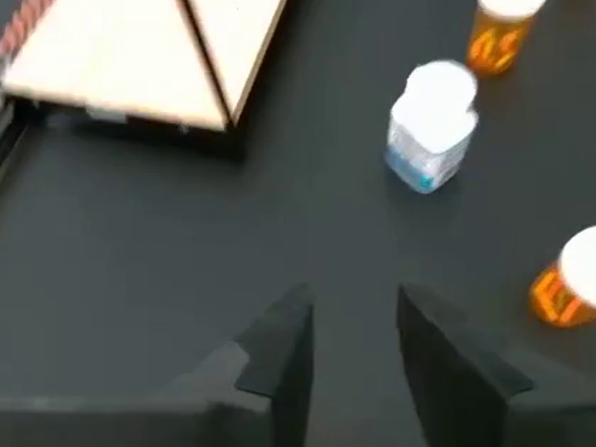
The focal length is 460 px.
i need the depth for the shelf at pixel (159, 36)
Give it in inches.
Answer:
14.5 in.
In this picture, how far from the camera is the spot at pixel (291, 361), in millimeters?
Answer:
68 mm.
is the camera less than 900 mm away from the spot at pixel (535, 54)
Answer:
Yes.
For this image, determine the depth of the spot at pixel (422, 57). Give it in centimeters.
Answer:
39.4 cm.
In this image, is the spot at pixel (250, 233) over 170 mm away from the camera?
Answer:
Yes.
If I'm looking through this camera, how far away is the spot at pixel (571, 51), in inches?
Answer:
15.1 in.
